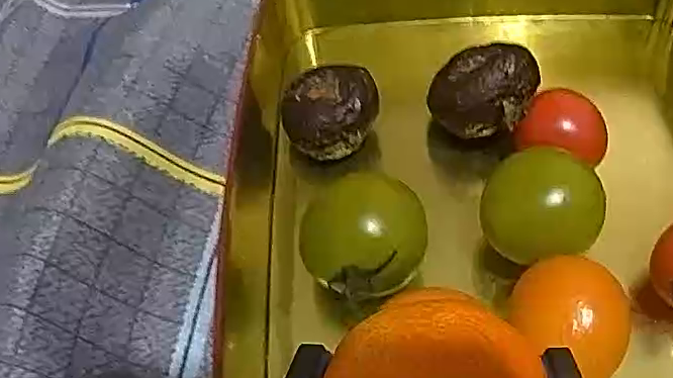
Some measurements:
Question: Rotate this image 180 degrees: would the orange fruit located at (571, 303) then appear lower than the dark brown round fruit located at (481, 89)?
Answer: No.

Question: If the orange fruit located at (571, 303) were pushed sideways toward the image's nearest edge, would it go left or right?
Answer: Right.

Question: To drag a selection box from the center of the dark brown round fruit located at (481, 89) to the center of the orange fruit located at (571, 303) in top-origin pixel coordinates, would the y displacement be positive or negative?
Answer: Positive.

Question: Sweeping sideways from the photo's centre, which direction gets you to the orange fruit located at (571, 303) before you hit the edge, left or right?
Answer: Right.

